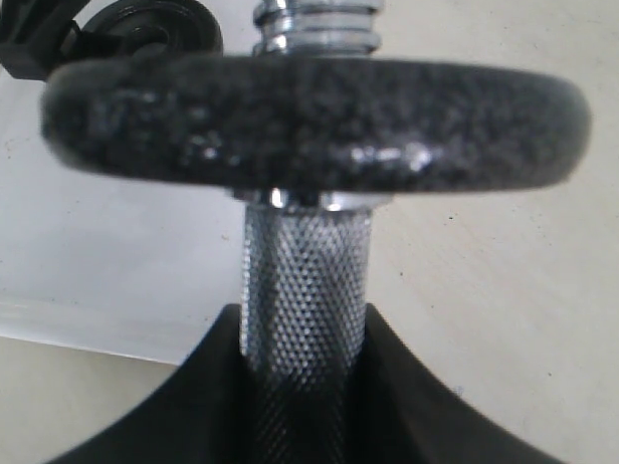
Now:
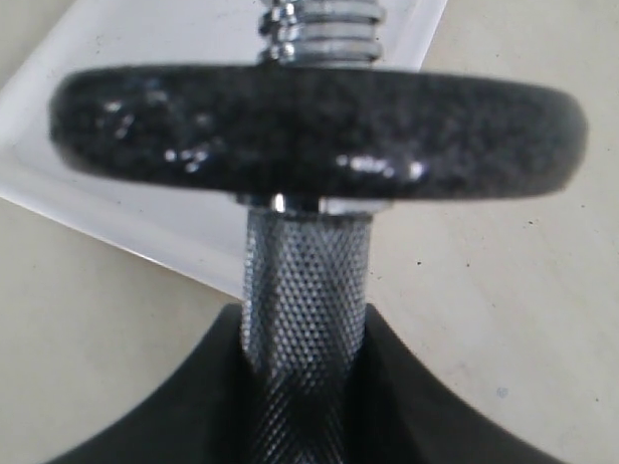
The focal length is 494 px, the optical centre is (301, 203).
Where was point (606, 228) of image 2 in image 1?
[523, 206]
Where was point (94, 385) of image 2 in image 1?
out of view
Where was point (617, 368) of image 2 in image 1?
[562, 337]
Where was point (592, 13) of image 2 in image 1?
[468, 8]
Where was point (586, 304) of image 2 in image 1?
[519, 283]
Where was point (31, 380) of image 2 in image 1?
out of view
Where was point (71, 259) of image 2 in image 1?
[14, 368]
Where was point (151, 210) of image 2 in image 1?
[84, 299]
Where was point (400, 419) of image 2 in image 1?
on the gripper
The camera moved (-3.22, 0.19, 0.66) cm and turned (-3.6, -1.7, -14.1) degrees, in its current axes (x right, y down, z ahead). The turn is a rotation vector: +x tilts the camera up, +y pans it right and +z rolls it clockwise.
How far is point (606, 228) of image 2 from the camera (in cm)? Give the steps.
In image 1: (523, 206)
Lens distortion: small
Corrected for the turn = (523, 206) rotated by (3.6, 1.7, 14.1) degrees = (537, 232)
Shift in x = 537 - 606 = -69 px
Pixels from centre = 537 - 301 = 236 px
Depth = (focal length * move right - pixels from centre * move ahead) / shift = (494 * (-3.22) - 236 * 0.66) / (-69) = (-1590.68 - 155.76) / (-69) = -1746.44 / (-69) = 25.3 cm
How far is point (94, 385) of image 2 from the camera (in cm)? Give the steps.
In image 1: out of view, so can't triangulate
Estimated depth ≈ 21.0 cm
